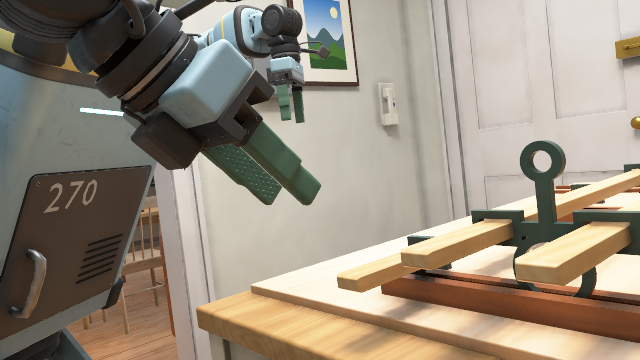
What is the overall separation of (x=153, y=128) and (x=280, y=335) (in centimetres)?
25.0

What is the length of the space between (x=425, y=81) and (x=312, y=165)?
901 mm

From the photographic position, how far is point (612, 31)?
1962 millimetres

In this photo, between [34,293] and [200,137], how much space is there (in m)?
0.443

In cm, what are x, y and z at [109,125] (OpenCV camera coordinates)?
(-29.5, -7.6, 66.6)

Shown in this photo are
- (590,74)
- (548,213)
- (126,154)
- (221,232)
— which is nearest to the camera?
(548,213)

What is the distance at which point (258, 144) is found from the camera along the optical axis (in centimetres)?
32.6

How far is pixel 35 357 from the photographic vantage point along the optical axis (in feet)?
2.539

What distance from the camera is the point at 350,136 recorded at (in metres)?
2.415

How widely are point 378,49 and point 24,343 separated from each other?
88.54 inches

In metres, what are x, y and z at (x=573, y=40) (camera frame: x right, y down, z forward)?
(1.110, -0.611, 2.078)

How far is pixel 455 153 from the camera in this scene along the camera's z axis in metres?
2.561

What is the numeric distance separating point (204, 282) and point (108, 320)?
6.839 ft

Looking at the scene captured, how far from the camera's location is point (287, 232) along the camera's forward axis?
6.999 feet

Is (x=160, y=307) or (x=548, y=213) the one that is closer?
(x=548, y=213)

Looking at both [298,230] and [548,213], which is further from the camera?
[298,230]

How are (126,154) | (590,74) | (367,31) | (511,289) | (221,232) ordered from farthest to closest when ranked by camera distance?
(367,31)
(590,74)
(221,232)
(126,154)
(511,289)

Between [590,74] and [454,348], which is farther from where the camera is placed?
[590,74]

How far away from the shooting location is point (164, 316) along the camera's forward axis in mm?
3427

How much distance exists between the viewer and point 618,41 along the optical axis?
1898 millimetres

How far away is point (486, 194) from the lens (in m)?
2.482

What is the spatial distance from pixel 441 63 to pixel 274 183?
7.709 feet

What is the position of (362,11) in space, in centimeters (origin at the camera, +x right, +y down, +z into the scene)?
(22.5, -89.1, 250.9)
